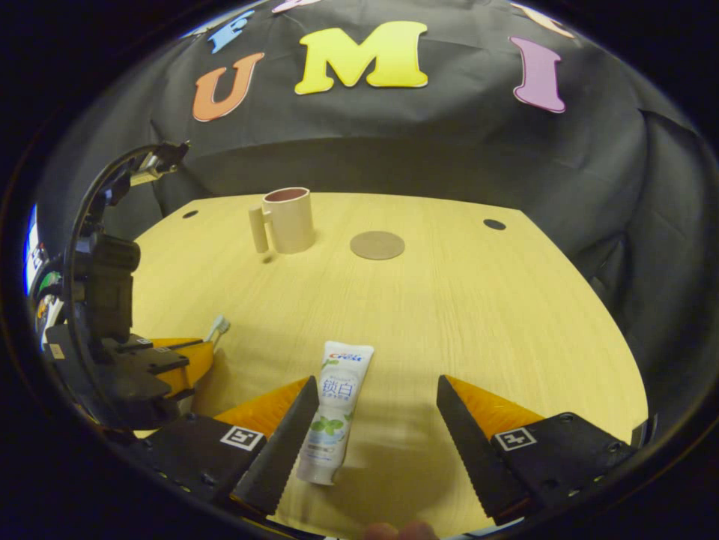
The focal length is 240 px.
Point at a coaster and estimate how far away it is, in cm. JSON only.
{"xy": [377, 244], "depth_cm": 39.0}
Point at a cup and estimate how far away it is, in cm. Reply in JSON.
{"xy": [287, 219], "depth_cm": 32.6}
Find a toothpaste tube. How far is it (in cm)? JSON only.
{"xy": [336, 420], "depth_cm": 15.2}
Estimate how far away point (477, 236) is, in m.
0.433
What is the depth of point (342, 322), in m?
0.257
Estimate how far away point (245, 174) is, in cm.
57.6
